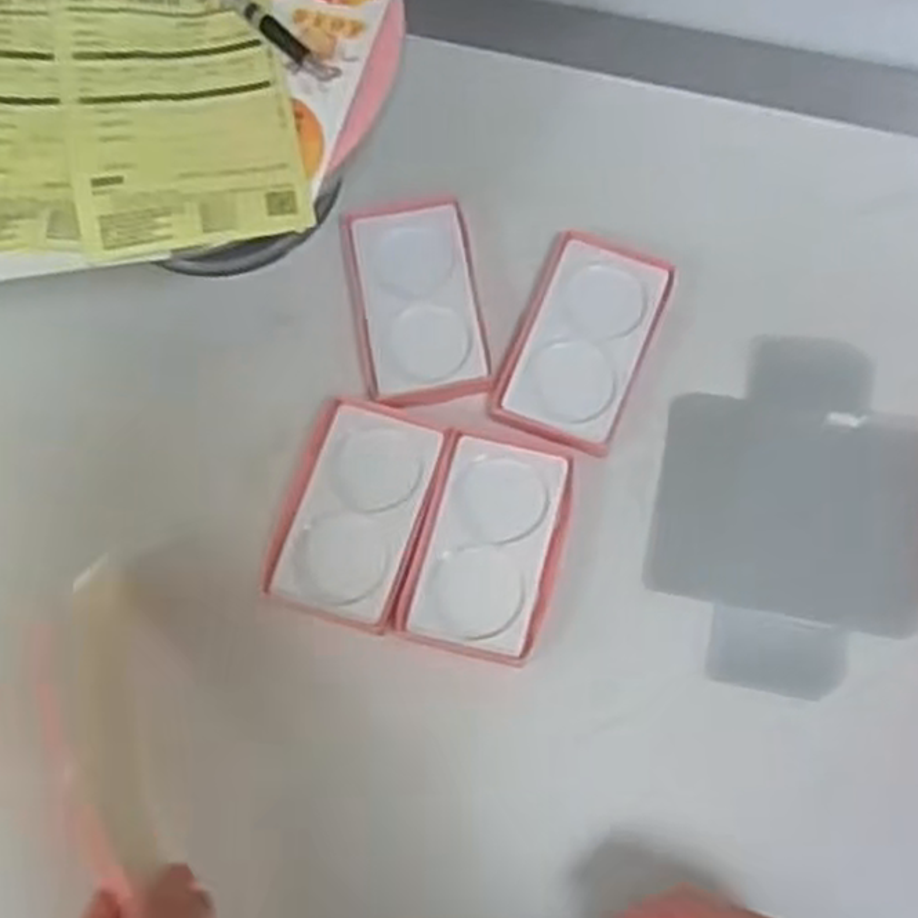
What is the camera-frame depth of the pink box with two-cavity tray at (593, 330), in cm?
70.6
